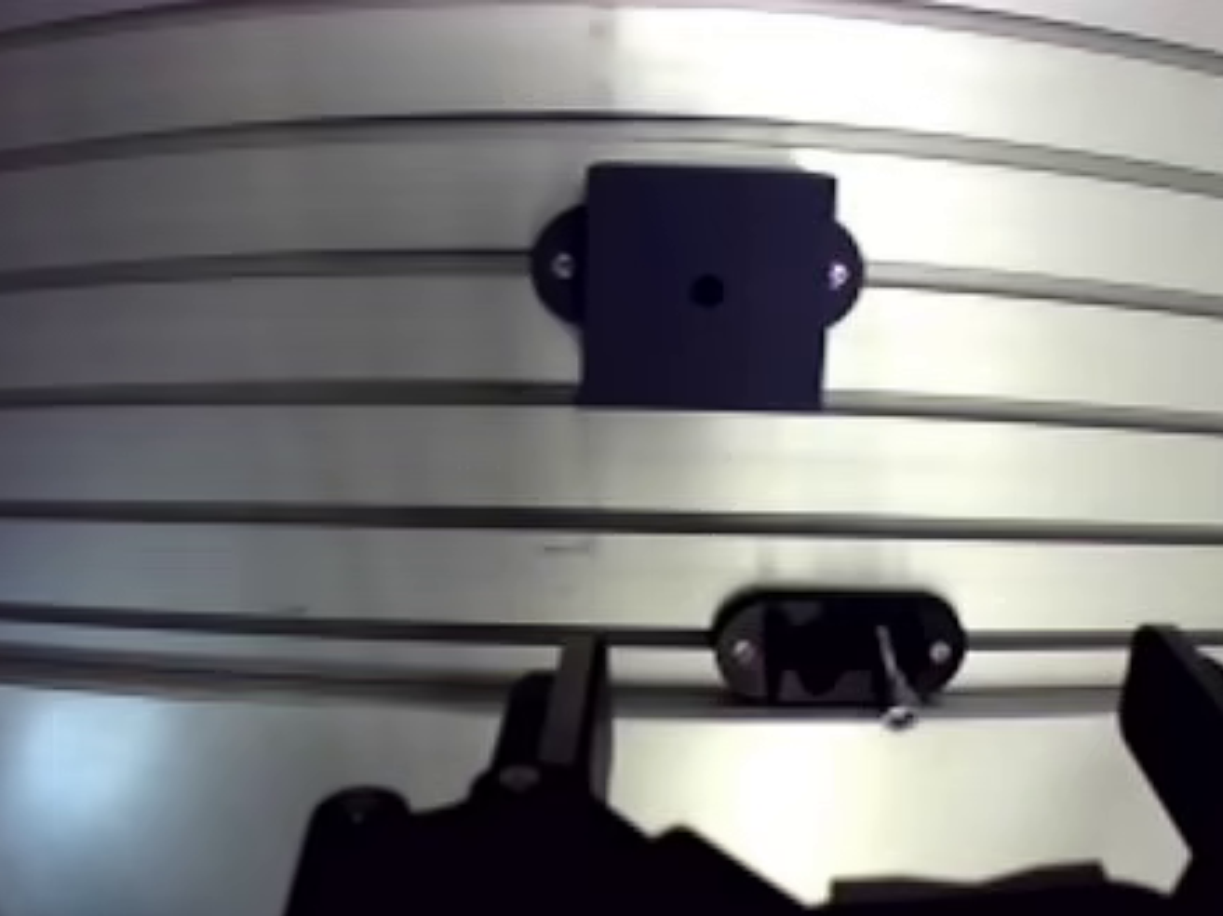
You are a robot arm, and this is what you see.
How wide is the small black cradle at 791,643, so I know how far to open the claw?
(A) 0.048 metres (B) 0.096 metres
A
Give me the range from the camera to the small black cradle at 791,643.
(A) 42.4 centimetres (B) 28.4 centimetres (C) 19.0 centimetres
A
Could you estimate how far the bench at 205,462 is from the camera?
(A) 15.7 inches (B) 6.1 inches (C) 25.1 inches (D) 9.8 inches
A
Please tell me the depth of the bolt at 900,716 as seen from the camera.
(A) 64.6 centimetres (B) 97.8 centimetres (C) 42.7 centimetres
C
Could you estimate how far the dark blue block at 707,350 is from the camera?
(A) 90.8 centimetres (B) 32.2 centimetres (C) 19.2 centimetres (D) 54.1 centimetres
B
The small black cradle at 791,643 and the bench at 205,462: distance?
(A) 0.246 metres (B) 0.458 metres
A
